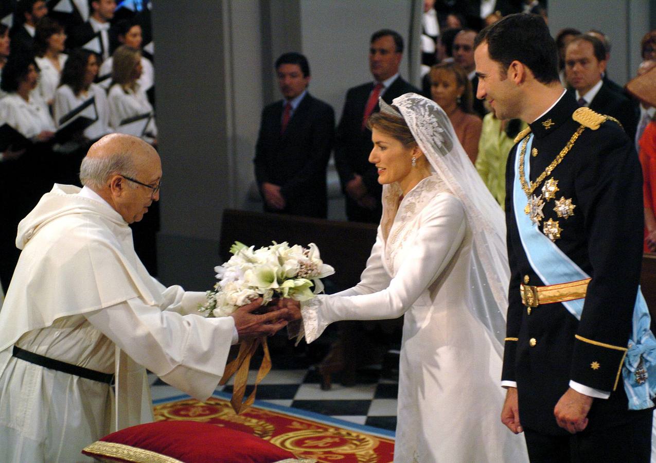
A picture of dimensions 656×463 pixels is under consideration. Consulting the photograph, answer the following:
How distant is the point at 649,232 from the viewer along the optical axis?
16.4 feet

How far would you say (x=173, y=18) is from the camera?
8.16 meters

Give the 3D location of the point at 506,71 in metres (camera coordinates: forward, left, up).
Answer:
(2.38, -0.47, 0.42)

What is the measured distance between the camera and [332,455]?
15.3 ft

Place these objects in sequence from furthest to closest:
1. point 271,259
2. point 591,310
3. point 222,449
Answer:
point 271,259 → point 222,449 → point 591,310

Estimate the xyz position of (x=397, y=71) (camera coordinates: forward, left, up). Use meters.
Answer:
(6.61, -0.51, 1.16)

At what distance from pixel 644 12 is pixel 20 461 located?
8.61 meters

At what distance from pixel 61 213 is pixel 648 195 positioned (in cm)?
343

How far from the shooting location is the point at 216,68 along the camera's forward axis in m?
7.80

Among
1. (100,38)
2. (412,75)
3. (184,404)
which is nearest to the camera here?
(184,404)

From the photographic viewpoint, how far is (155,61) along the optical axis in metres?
8.43

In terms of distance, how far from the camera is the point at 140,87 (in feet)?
34.3

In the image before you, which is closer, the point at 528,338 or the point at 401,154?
the point at 528,338

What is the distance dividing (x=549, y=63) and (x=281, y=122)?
15.5 feet

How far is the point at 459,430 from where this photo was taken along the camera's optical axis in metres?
3.07

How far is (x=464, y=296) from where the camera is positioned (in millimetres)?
3191

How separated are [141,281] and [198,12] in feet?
18.0

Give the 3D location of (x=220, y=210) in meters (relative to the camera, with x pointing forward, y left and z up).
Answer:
(7.93, 0.93, 0.18)

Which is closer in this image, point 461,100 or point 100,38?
point 461,100

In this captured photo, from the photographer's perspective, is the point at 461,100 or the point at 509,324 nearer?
the point at 509,324

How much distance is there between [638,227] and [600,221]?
0.09 meters

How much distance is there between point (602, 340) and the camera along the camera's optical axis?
7.09 feet

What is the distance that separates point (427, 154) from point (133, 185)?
105cm
